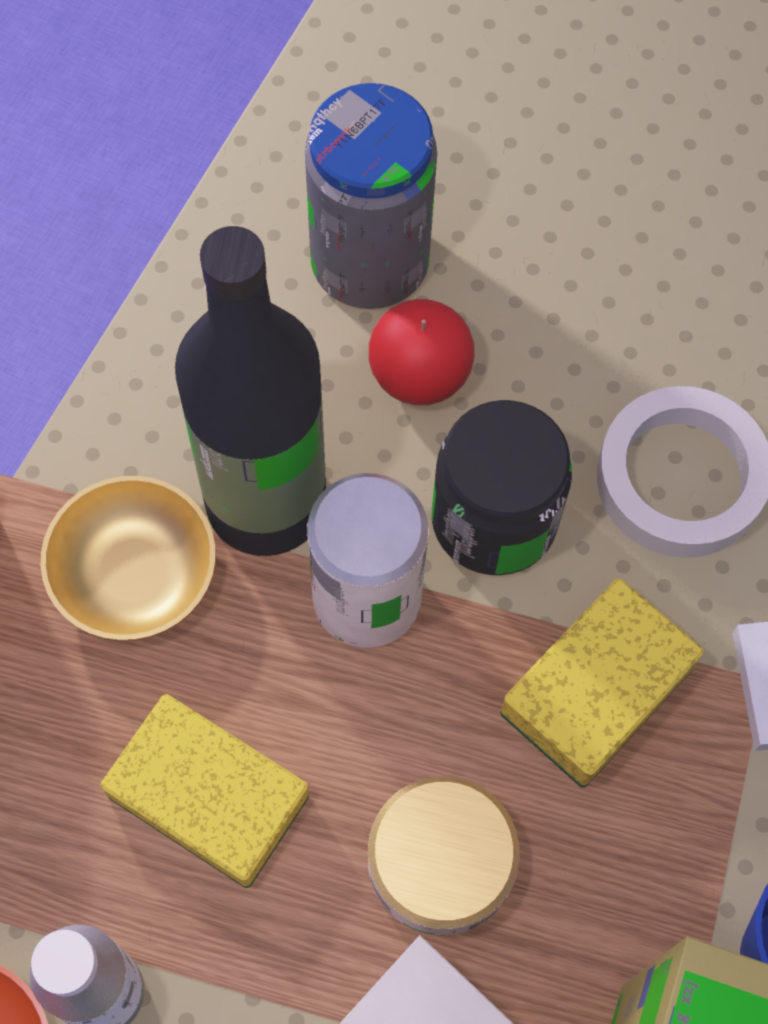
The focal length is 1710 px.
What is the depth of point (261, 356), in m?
0.847
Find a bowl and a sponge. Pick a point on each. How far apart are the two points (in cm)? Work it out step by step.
Bowl: at (128, 558), depth ≈ 104.7 cm
Sponge: at (206, 790), depth ≈ 96.9 cm
Difference in the image plane ≈ 14.1 cm
Depth difference = 104.7 − 96.9 = 7.8 cm
Distance = √(difference in the image plane² + depth difference²) = √(14.1² + 7.8²) = 16.1 cm
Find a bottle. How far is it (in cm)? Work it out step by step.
Position in the image: (251, 403)
Edge pixels: (179, 394), (320, 387)
Size in pixels = √((320 − 179)² + (394 − 387)²) = 141 px
Actual size ≈ 7.3 cm
Distance from the camera = focal length × actual size / size in pixels = 1710 × 7.3 / 141 = 88.5 cm
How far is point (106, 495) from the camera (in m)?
1.045
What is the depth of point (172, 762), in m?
0.975
